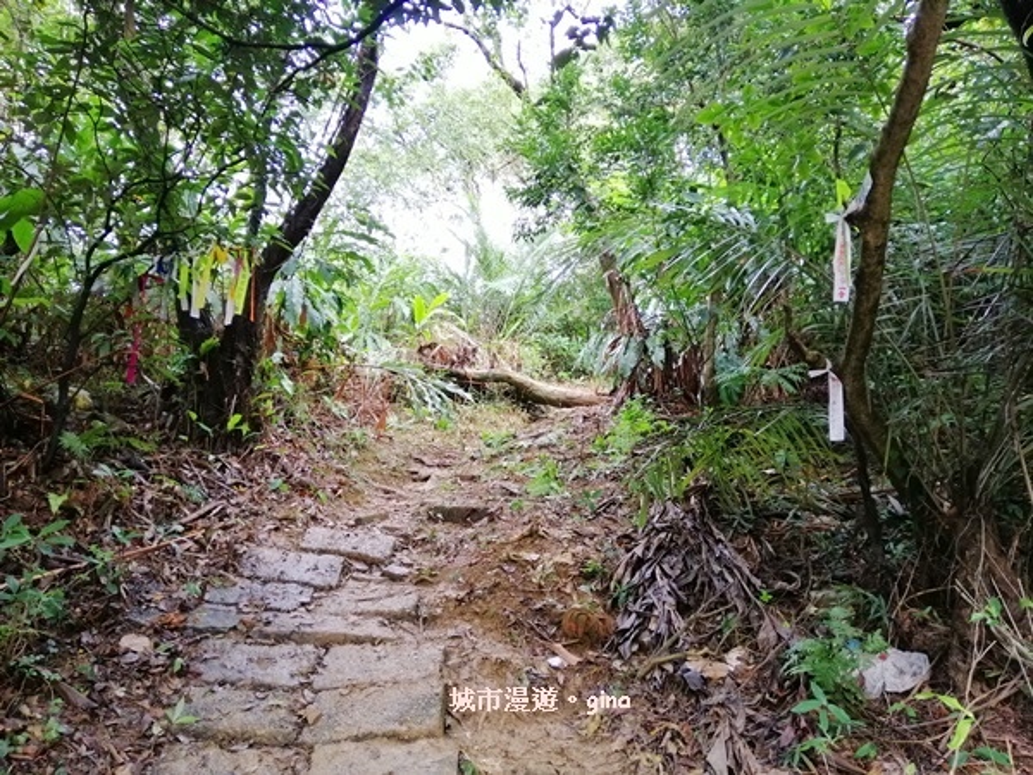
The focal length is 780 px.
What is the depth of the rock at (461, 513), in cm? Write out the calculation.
Edges: (426, 514), (494, 514)
True size ≈ 35.3 cm
Size in the image = 494 - 426 = 68 px
Distance from the camera = focal length × true size / size in the image = 780 × 35.3 / 68 = 404.9 cm
